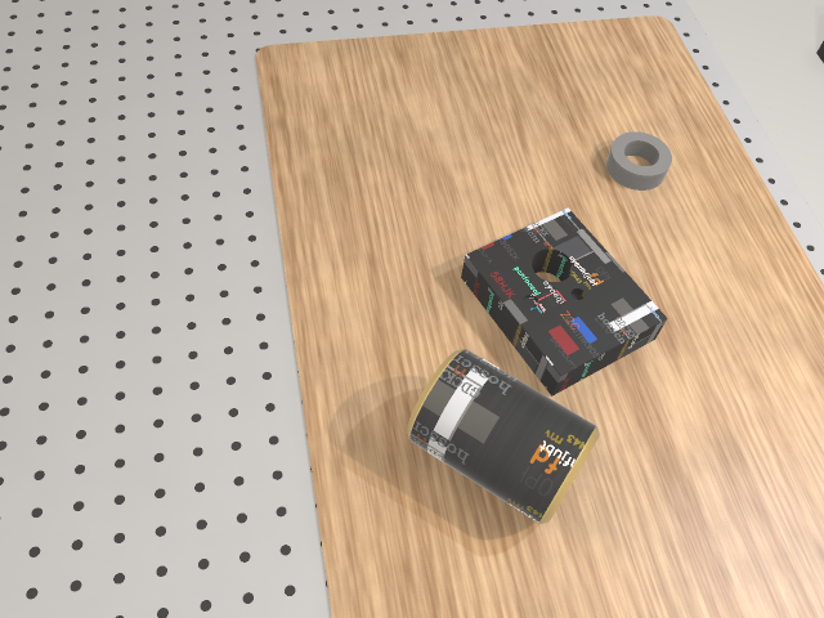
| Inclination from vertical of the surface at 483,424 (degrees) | 62 deg |
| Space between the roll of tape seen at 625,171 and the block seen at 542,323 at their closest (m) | 0.083 metres |
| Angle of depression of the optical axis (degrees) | 56 deg |
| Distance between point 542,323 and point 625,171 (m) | 0.197 metres |
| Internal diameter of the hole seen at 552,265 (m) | 0.033 metres |
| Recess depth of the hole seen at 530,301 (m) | 0.003 metres |
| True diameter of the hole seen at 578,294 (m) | 0.011 metres |
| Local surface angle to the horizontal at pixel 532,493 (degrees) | 63 deg |
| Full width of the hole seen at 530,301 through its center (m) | 0.012 metres |
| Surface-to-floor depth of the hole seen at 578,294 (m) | 0.007 metres |
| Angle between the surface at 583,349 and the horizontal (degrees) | 0 deg |
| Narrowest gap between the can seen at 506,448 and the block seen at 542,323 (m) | 0.030 metres |
